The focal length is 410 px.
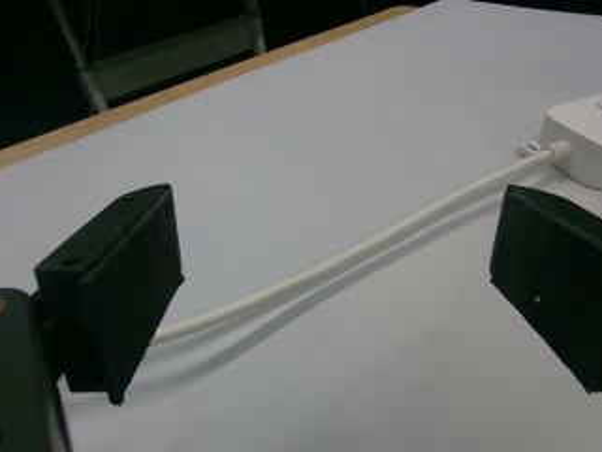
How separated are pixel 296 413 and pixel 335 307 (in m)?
0.060

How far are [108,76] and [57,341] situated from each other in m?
1.844

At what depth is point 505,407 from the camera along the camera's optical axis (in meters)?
0.168

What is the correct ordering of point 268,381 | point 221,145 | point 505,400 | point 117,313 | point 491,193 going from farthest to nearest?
1. point 221,145
2. point 491,193
3. point 268,381
4. point 505,400
5. point 117,313

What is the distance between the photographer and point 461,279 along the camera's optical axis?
0.730ft

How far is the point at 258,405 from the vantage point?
7.19 inches

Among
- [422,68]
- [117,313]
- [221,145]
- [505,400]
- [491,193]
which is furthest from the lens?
[422,68]

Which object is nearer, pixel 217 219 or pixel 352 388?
pixel 352 388

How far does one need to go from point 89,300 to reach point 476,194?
24.1 centimetres

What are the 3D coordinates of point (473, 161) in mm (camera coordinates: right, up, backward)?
(131, 50, -309)

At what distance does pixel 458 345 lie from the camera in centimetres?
19.2

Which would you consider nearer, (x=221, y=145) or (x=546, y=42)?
(x=221, y=145)

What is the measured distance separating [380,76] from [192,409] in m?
0.400

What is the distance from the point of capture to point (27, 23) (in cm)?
152.2

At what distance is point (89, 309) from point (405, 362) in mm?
155

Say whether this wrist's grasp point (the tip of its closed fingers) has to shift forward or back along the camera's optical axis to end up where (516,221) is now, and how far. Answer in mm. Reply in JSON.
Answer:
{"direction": "back", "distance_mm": 18}

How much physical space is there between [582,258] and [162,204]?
8.8cm

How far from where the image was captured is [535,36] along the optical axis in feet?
1.640

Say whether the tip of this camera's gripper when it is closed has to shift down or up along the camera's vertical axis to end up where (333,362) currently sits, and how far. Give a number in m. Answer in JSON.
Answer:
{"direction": "down", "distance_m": 0.063}

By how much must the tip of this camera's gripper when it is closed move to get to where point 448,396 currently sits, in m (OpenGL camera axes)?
(0.052, -0.071, -0.063)

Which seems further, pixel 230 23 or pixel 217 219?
pixel 230 23

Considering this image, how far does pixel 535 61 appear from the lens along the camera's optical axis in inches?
17.35

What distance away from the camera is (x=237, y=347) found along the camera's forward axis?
0.208m

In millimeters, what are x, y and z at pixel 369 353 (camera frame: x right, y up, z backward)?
(33, -61, -196)

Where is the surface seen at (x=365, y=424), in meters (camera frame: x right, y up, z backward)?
(0.027, -0.083, -0.170)

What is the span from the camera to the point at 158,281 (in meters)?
0.094

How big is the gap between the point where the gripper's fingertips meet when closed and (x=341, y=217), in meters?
0.167
